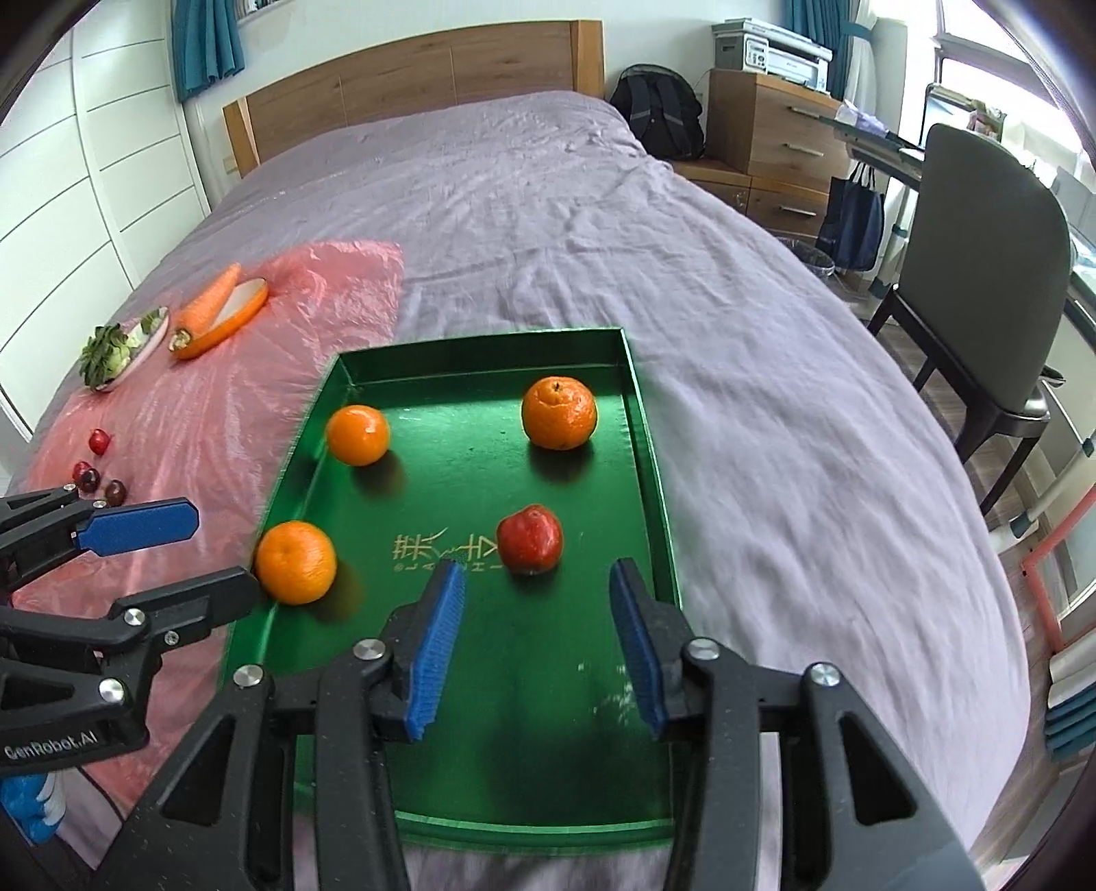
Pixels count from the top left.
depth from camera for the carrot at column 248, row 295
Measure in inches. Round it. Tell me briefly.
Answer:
Estimated at 18 in.
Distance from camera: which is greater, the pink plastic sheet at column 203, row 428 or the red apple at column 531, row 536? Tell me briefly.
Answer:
The pink plastic sheet is further.
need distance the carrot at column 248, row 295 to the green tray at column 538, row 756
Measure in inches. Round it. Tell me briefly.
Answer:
Around 24 in.
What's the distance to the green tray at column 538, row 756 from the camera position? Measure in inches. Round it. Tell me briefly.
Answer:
The green tray at column 538, row 756 sits about 6 in away.
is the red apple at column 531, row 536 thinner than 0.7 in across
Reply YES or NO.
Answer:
NO
